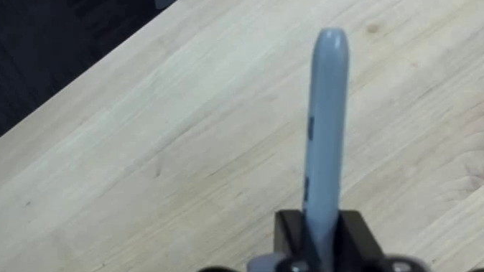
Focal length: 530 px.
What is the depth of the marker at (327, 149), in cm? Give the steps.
Real size ≈ 1.1 cm
Endpoints: (306, 148), (342, 150)
Size in the image = √((342 - 306)² + (150 - 148)²) = 36 px
Depth = focal length · real size / size in the image = 530 · 1.1 / 36 = 16.2 cm
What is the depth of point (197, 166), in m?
0.307
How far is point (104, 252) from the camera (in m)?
0.309
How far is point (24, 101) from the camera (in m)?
1.218
